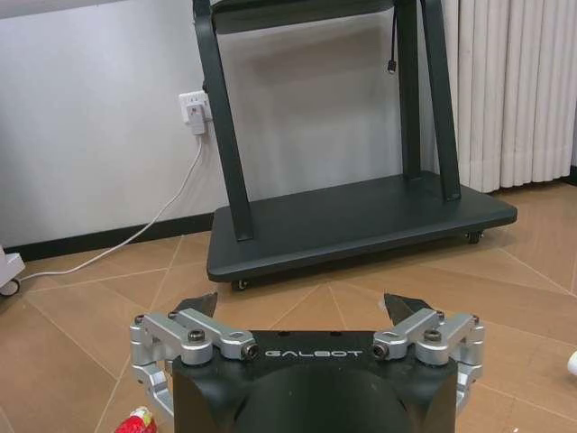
Please compute the straight-line distance between point (x=90, y=174) and point (x=22, y=232). (Unit: cm) No need to be exact.
31
How far is point (x=90, y=174) from me, looking through this camera? (Unit: cm) No need to be exact.
109
Which one is more distant from the lens: point (x=235, y=58) or point (x=488, y=215)?
point (x=235, y=58)
